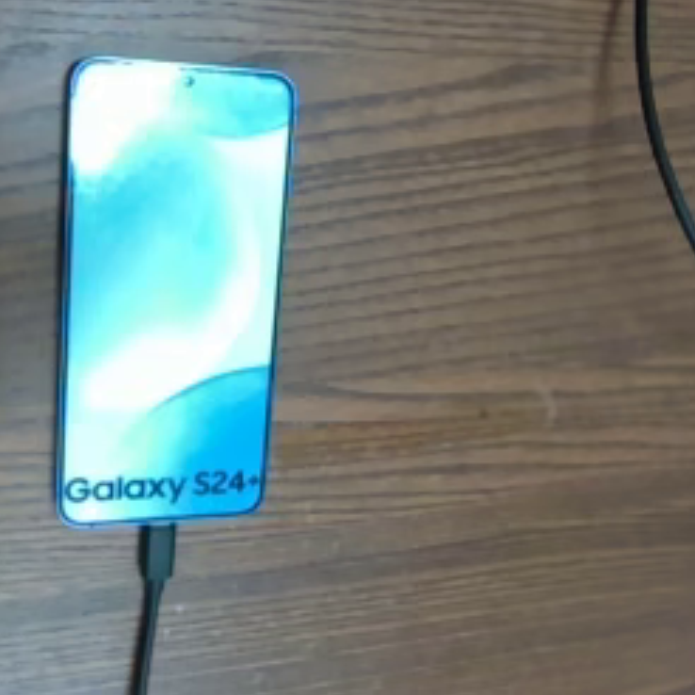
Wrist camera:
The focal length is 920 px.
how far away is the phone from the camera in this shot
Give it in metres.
Its depth is about 0.30 m.
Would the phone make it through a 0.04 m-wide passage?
No
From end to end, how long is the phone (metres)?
I'd put the phone at 0.16 m.
